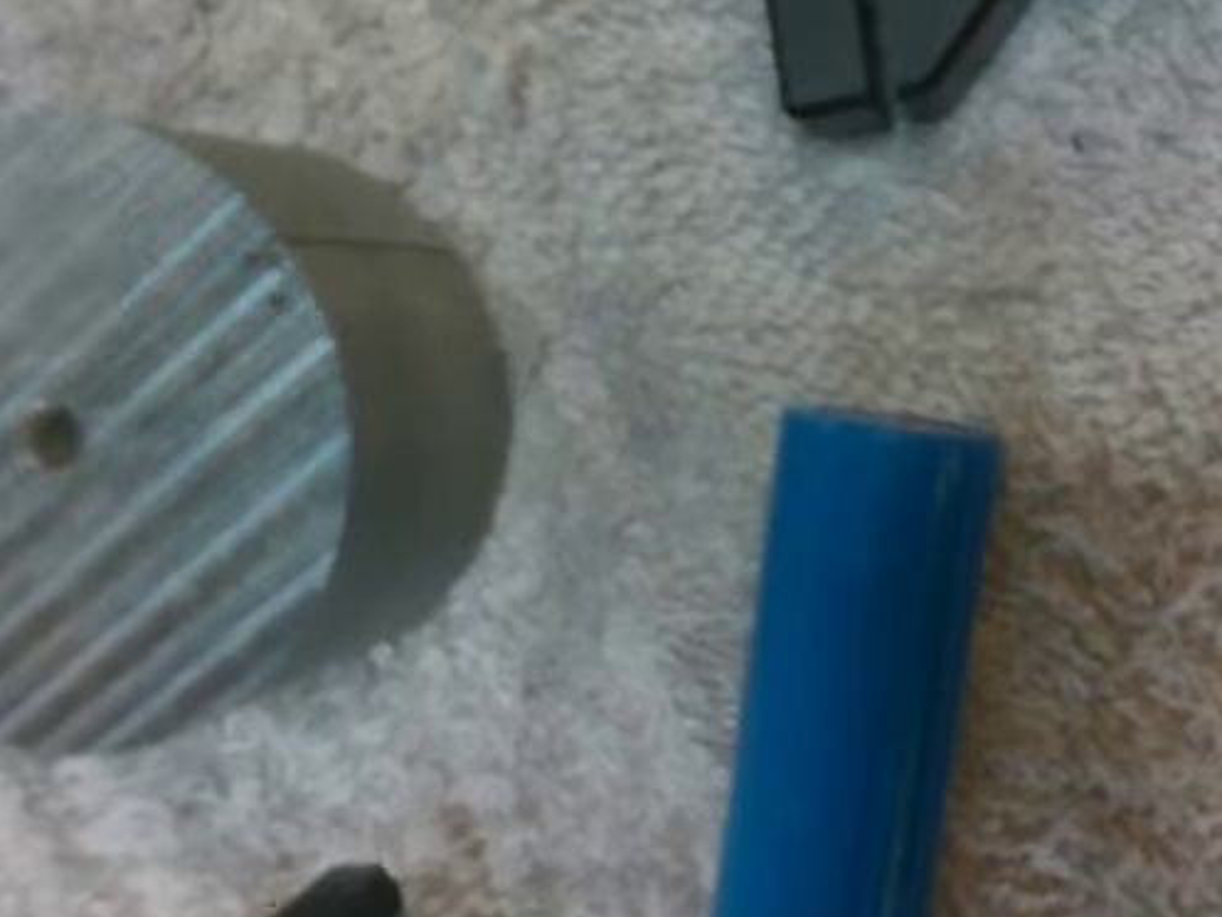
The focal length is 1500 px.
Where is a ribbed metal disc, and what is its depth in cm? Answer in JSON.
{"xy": [153, 417], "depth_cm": 11.2}
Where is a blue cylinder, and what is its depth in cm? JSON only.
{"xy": [883, 504], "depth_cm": 11.0}
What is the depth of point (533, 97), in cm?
13.3
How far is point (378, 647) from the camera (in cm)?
13.9
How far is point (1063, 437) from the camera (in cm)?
12.6
